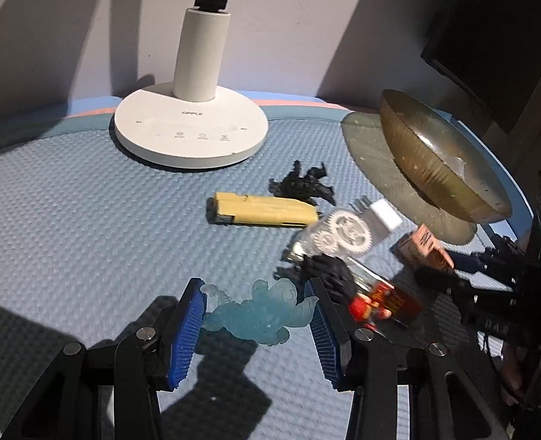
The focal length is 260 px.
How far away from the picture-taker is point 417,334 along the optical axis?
166 mm

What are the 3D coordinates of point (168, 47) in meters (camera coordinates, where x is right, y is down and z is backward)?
(-0.119, -0.208, -0.241)

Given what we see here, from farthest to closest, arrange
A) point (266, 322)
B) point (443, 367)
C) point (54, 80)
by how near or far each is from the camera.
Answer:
point (54, 80), point (266, 322), point (443, 367)

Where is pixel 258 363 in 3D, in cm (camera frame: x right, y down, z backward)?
(-0.5, 7.8, -12.6)

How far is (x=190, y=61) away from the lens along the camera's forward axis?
208mm

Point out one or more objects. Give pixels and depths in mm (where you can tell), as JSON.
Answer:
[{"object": "clear gear toy", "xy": [345, 232]}, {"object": "white charger", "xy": [382, 217], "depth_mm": 197}, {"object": "yellow block", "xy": [263, 211], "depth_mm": 180}]

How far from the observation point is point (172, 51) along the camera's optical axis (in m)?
0.25

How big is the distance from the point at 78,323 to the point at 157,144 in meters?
0.14

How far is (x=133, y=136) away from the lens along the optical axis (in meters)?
0.18

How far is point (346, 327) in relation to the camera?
83 millimetres

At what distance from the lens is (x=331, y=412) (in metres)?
0.12

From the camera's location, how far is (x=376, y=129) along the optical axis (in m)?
0.37

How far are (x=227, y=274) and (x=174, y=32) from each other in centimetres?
27.7

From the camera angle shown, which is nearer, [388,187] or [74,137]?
[74,137]

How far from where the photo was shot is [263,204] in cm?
18.3

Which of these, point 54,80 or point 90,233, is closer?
point 90,233

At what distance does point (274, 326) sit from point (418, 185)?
10.43 inches

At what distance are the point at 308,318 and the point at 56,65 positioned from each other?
1.144ft
